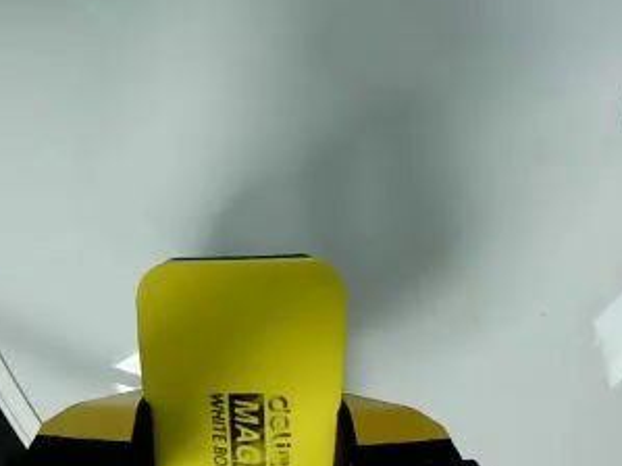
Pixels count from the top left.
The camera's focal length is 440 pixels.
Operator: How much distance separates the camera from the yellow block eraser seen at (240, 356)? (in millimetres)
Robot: 92
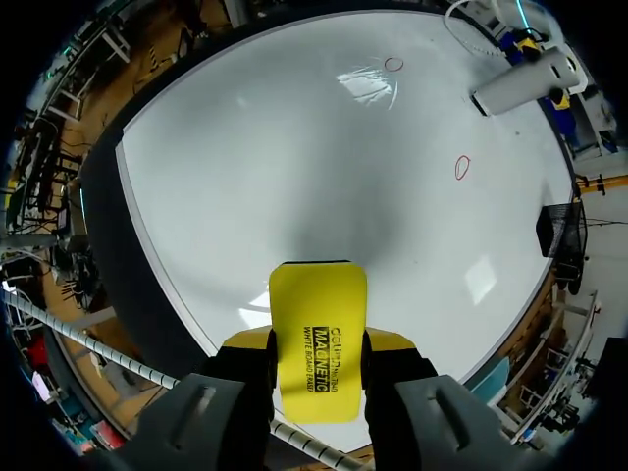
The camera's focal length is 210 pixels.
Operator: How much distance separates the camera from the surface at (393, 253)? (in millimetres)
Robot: 185
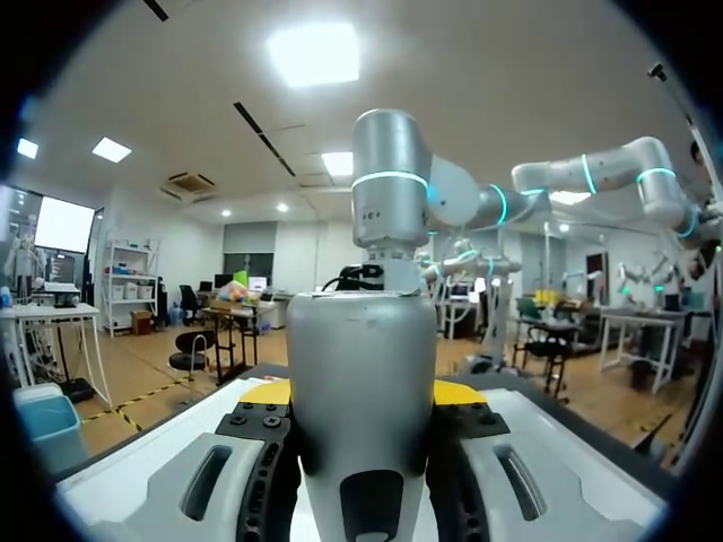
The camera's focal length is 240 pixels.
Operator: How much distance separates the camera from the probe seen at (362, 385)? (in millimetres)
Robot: 64
